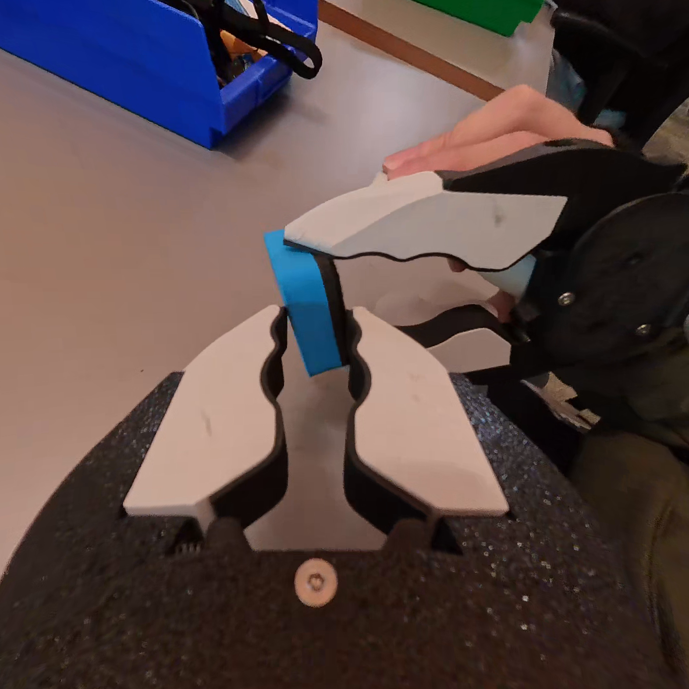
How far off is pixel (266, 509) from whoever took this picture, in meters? 0.073
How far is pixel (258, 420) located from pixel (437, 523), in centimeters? 4.1
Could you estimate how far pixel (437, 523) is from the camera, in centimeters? 6.4
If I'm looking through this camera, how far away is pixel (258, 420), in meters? 0.078
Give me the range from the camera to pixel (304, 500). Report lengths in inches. 8.3
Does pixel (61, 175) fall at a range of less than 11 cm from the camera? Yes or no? No
